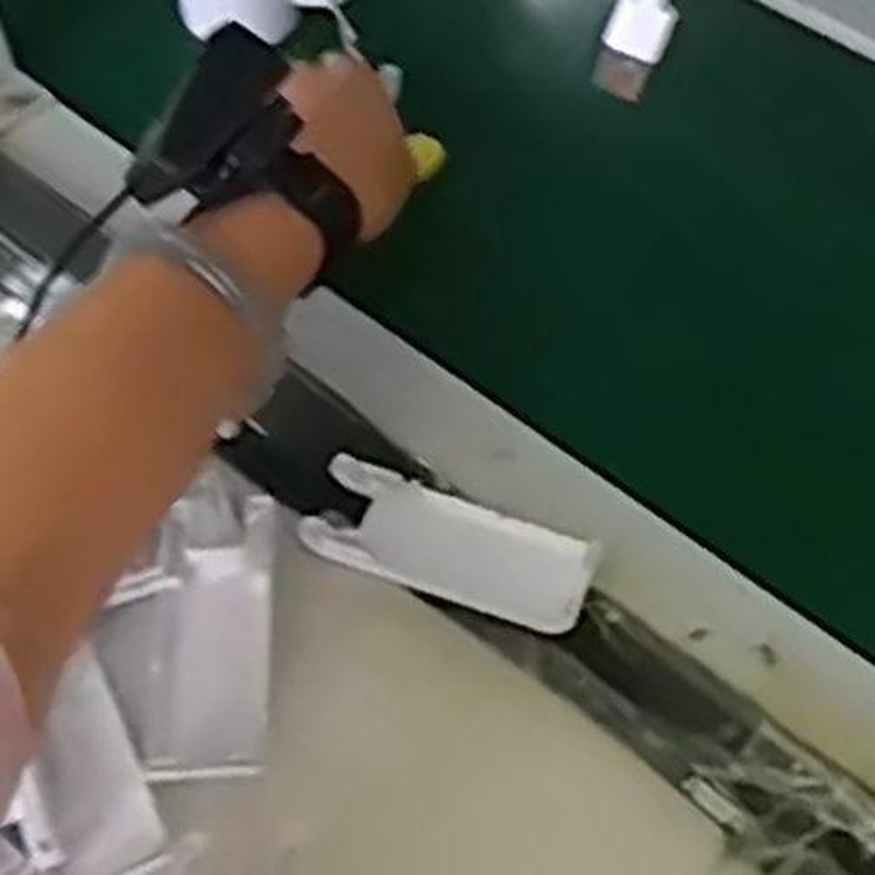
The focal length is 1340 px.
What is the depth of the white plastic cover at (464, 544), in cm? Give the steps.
Endpoints: (300, 519), (578, 621)
Real span: about 11.0 cm
Span in the image = sqrt((578 - 300)^2 + (621 - 519)^2) = 296 px
Distance = focal length * real span / span in the image = 1340 * 11.0 / 296 = 49.8 cm
